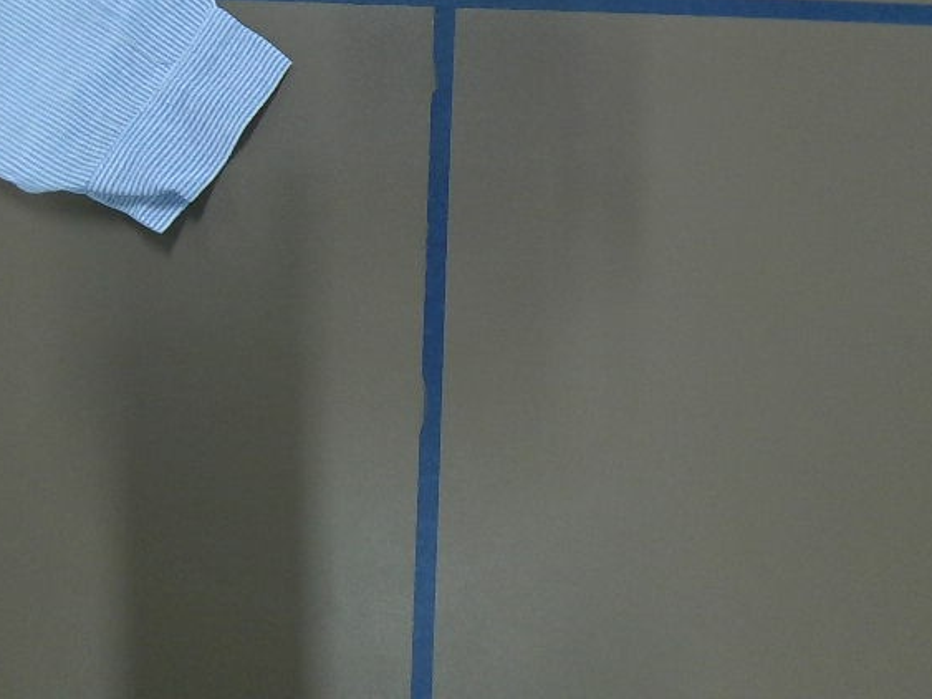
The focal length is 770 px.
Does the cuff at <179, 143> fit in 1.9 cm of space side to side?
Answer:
nope
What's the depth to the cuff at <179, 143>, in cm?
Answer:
about 35.2 cm
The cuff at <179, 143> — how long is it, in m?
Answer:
about 0.102 m
